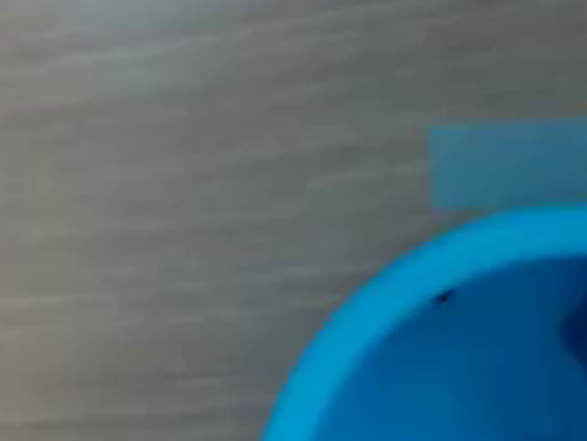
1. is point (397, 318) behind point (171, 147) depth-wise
No
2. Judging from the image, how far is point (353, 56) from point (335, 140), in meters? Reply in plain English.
Around 0.017 meters, point to point.
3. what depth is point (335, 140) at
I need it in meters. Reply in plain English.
Approximately 0.264 meters.
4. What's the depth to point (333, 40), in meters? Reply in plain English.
Maybe 0.261 meters.
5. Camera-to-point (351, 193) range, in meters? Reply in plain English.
It's roughly 0.265 meters from the lens.
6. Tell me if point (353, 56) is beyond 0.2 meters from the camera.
Yes
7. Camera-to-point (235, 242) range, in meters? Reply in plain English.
It's about 0.269 meters away.
